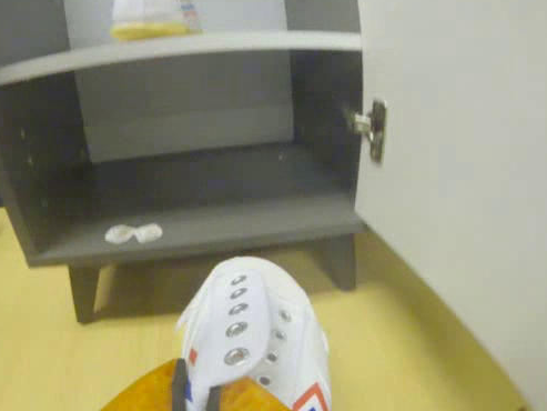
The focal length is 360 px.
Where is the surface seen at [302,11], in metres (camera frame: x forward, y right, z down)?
(0.428, 0.053, -0.298)

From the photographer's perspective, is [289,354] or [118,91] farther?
[118,91]

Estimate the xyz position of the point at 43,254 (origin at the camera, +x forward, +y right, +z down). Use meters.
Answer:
(0.309, -0.228, 0.056)

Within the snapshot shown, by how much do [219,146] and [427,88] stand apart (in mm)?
410

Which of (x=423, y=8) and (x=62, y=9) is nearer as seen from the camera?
(x=423, y=8)

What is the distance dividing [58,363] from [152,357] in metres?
0.11

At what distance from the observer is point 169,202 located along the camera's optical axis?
410 mm

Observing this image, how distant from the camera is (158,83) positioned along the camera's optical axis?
20.23 inches

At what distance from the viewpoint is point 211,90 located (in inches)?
21.37

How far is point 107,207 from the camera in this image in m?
0.40

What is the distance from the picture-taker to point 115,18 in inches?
9.37

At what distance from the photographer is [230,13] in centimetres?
47.4

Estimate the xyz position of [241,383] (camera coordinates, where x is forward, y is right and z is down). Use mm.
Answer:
(119, -9, 75)

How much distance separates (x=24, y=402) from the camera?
25.5cm

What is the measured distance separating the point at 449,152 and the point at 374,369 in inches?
10.17

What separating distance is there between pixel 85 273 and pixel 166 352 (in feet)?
0.50

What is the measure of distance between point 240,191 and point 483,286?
0.30 m

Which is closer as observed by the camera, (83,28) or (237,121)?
(83,28)

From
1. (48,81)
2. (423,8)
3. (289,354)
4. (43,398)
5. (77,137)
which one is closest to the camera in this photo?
(289,354)

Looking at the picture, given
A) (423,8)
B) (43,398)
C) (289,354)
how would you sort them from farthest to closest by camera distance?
(43,398)
(423,8)
(289,354)

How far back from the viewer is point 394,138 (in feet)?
0.96

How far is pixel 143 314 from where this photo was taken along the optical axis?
398 millimetres

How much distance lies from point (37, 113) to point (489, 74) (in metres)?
0.41
